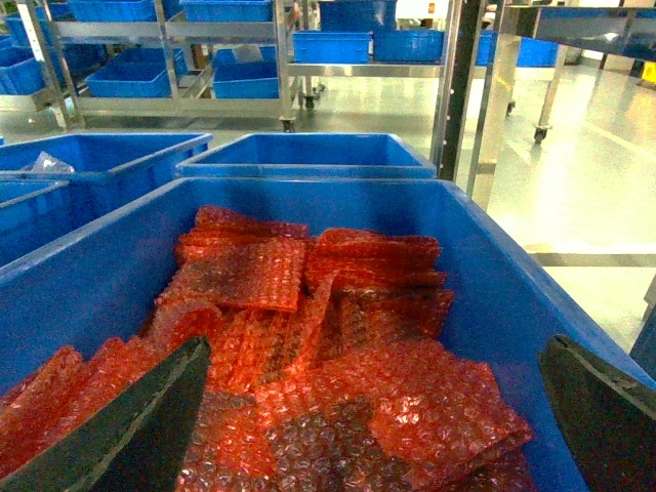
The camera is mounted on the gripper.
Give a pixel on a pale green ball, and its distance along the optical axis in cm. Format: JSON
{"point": null, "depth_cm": null}
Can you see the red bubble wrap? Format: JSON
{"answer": true}
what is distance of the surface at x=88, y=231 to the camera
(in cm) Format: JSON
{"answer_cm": 33.3}
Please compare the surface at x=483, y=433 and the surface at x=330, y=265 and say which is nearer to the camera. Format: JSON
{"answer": "surface at x=483, y=433"}
